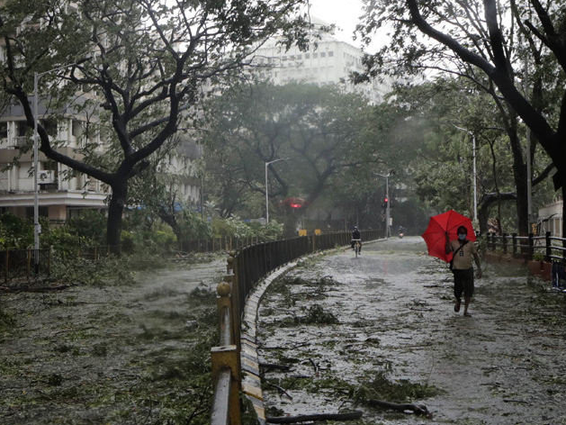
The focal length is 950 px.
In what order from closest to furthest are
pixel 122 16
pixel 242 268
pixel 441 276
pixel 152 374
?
pixel 152 374
pixel 242 268
pixel 441 276
pixel 122 16

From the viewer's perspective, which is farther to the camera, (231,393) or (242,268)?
(242,268)

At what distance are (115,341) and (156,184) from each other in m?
31.7

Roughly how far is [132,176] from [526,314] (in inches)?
1085

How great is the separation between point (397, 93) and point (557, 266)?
50.3 feet

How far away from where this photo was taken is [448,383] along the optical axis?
996 cm

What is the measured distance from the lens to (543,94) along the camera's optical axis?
31.1 metres

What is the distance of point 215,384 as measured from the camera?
3.62 m

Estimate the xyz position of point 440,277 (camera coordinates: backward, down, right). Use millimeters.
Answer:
(-30011, 2024, 4903)

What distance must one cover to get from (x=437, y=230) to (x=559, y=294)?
5.47 m

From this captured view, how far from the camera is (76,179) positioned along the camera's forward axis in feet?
210

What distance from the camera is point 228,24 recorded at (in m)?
34.1

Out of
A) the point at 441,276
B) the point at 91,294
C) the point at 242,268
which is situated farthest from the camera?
the point at 441,276

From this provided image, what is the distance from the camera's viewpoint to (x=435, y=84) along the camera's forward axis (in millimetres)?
38076

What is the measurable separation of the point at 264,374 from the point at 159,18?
2684cm

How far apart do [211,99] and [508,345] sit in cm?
2898

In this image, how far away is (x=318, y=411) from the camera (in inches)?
340

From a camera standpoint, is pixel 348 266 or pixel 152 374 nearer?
pixel 152 374

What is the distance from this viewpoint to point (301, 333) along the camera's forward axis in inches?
583

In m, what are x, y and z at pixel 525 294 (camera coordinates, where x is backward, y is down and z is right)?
(-22.57, 1.91, 5.67)

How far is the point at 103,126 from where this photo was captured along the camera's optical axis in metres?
46.4

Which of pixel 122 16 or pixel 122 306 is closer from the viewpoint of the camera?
pixel 122 306

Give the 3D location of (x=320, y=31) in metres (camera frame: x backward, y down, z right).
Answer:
(-35.22, -6.71, 1.40)
